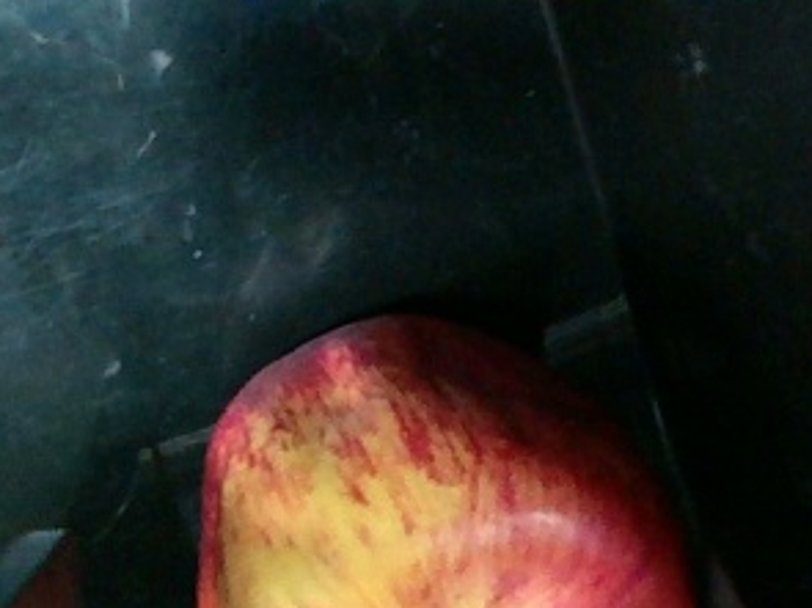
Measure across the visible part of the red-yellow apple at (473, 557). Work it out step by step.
Real span ≈ 6.4 cm
Endpoints: (199, 557), (684, 557)
Apparent span = 684 - 199 = 485 px
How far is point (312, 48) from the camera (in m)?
0.171
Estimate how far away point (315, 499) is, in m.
0.131
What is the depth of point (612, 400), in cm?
19.6
